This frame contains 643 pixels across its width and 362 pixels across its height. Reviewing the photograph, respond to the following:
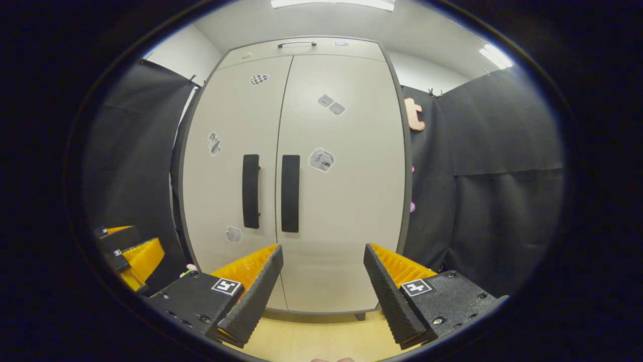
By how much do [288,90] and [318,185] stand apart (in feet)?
0.81

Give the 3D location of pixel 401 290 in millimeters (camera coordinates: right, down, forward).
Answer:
(46, 69, 65)

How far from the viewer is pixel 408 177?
0.29 metres

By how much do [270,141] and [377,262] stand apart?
29.1cm

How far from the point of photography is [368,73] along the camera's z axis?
0.953 feet

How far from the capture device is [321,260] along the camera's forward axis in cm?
30.8

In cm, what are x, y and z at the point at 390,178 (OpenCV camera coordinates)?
(13.4, -1.4, 29.9)

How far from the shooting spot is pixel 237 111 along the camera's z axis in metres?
0.29

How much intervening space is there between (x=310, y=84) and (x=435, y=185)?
959mm

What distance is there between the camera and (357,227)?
0.30 m

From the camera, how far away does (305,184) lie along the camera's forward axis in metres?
0.30

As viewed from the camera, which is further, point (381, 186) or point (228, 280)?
point (381, 186)

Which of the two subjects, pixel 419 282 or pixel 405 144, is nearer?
pixel 419 282

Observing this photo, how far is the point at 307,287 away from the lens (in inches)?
12.38

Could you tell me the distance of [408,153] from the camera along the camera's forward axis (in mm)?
294

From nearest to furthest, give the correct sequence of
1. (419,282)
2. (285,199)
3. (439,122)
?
(419,282) < (285,199) < (439,122)

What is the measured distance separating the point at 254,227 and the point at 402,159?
1.059 feet
